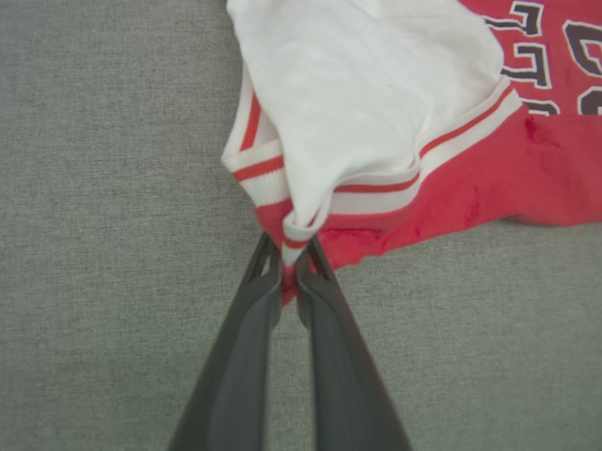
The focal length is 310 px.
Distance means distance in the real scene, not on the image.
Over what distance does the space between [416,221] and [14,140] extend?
0.193 metres

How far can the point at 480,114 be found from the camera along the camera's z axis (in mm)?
147

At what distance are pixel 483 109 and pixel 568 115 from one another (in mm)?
70

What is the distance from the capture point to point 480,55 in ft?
0.484

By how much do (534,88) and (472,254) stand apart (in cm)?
10.5

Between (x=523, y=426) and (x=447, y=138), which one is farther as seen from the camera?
(x=523, y=426)

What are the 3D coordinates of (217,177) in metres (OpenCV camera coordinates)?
(-0.040, -0.023, 0.144)

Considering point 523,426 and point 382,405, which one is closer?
point 382,405

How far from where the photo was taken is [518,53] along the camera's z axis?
0.179m

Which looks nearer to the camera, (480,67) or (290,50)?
(290,50)

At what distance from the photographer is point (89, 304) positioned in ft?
0.428

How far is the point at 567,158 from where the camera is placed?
0.540 feet

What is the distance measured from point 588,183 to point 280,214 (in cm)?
17.4

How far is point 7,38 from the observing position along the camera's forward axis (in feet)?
0.446

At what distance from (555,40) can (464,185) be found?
12.7 cm

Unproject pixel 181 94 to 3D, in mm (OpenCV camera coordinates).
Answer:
(-60, -66, 146)

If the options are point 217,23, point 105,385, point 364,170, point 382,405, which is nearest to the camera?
point 382,405

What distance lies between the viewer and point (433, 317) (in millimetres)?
159

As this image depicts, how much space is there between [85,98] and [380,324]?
7.17 inches

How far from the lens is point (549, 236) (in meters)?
0.172

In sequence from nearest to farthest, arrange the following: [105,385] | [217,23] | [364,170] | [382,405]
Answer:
[382,405] < [364,170] < [105,385] < [217,23]

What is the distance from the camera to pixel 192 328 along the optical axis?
5.43 inches

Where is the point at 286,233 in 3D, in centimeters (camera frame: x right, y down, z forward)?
(-0.4, 0.2, 8.6)
